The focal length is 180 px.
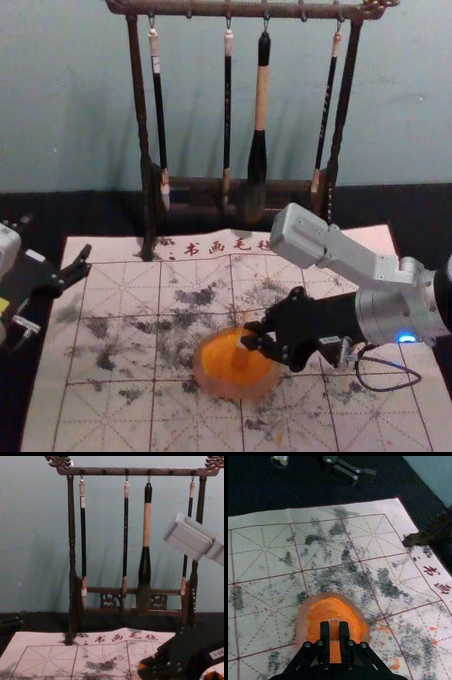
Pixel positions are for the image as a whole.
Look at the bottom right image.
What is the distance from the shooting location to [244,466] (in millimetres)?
376

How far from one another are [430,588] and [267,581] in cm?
25.6

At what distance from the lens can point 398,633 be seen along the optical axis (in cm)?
25.6

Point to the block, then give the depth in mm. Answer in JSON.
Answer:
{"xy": [334, 629], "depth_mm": 153}

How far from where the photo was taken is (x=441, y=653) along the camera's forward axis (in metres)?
0.254

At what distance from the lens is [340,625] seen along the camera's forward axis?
0.496ft

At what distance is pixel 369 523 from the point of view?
14.29 inches

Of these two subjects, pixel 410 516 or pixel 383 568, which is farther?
pixel 410 516

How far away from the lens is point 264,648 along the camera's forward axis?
0.215m

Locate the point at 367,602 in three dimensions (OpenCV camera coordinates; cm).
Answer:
(4.0, 5.1, 27.5)

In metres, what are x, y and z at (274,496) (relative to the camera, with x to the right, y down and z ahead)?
(-0.128, -0.140, 0.349)

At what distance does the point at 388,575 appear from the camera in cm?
30.8

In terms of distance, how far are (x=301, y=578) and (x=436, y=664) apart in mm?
213

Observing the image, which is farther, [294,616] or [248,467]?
[248,467]

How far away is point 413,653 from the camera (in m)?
0.245

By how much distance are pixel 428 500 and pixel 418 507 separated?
4.3 cm

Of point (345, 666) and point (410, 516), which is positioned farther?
point (410, 516)

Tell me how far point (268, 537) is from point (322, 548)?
0.092 meters
